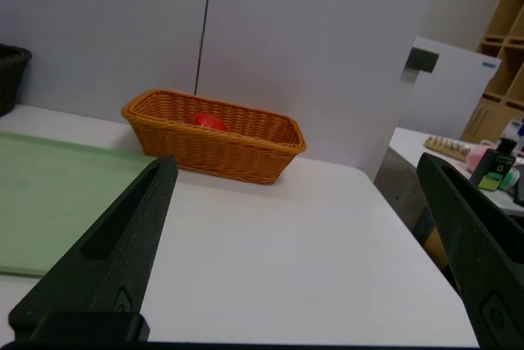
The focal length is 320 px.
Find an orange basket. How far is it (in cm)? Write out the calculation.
Position in the image: (245, 153)
Edge pixels: (126, 119), (295, 155)
Apparent size = √((295 − 126)² + (155 − 119)²) = 173 px
Actual size ≈ 25.5 cm
Distance = focal length × actual size ÷ apparent size = 320 × 25.5 ÷ 173 = 47.2 cm
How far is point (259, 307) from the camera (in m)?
0.310
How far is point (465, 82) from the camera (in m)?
1.497
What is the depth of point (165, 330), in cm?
26.4
